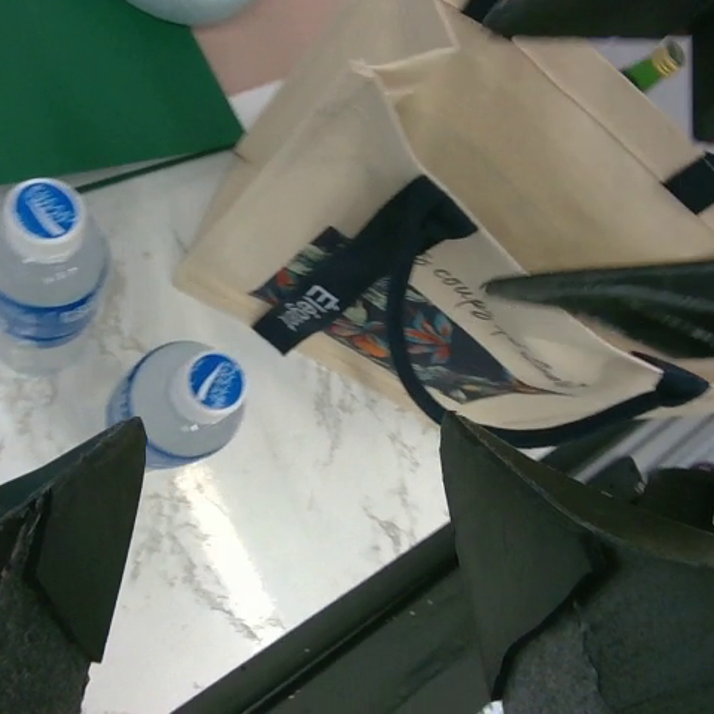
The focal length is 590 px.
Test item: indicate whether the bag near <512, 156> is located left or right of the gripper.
right
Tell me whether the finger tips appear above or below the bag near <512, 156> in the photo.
below
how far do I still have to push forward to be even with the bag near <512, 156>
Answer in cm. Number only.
29.6
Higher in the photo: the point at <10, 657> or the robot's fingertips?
the robot's fingertips
